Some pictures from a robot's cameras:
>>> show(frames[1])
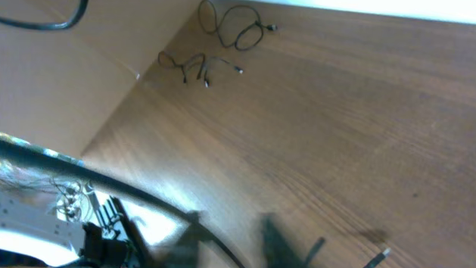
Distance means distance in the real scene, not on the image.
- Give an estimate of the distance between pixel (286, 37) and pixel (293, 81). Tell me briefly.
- It's about 15.7 centimetres.
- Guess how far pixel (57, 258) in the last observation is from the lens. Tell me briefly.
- Maybe 40.4 centimetres.
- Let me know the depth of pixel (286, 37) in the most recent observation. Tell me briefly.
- Somewhere near 64.9 centimetres.
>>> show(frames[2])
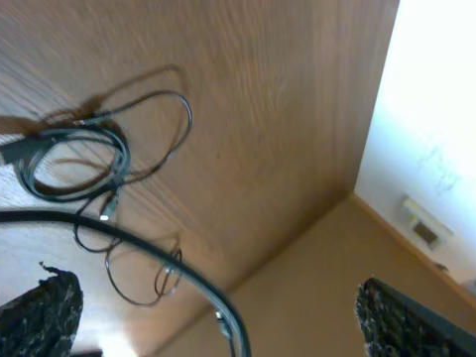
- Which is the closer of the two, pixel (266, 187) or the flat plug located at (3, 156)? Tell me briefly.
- The flat plug located at (3, 156) is nearer the lens.
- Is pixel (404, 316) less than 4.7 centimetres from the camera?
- no
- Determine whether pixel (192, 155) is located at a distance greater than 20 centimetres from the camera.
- yes
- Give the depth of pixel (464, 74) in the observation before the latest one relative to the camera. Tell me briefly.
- Estimated at 39.9 centimetres.
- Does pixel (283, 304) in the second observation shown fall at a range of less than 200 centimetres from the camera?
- yes
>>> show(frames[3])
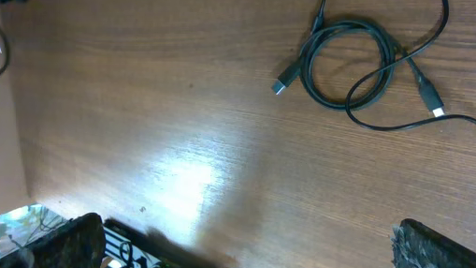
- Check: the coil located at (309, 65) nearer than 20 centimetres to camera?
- no
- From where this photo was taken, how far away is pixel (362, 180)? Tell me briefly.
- 31.1 centimetres, roughly.
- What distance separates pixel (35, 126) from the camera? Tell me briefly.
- Its depth is about 71.8 centimetres.
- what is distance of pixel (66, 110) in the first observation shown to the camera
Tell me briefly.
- 84.8 centimetres, roughly.
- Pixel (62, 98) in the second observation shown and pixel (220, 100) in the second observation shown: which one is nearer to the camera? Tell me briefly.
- Going with pixel (62, 98) in the second observation shown.
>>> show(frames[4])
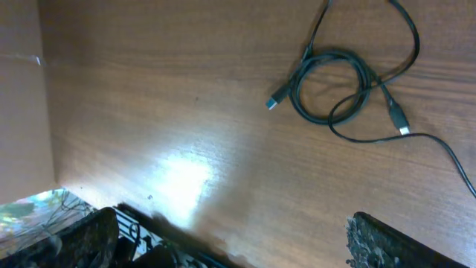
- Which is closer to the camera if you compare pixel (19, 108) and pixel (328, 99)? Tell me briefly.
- Pixel (328, 99) sits closer.
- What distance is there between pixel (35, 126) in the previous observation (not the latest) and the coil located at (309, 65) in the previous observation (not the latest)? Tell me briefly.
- I'd say 67.9 centimetres.
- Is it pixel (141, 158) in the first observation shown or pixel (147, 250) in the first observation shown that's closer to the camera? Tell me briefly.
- Should be pixel (147, 250) in the first observation shown.
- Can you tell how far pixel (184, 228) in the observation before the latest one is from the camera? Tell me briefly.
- 48.9 centimetres.
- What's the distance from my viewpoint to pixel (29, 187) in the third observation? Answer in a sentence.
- The camera is 80.8 centimetres from pixel (29, 187) in the third observation.
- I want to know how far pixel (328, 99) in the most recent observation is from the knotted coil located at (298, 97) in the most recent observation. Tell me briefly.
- About 3.7 centimetres.
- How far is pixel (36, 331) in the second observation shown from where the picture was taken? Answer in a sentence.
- Pixel (36, 331) in the second observation shown sits about 7.1 centimetres away.
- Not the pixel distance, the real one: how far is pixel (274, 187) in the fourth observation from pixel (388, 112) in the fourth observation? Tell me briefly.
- Approximately 17.7 centimetres.
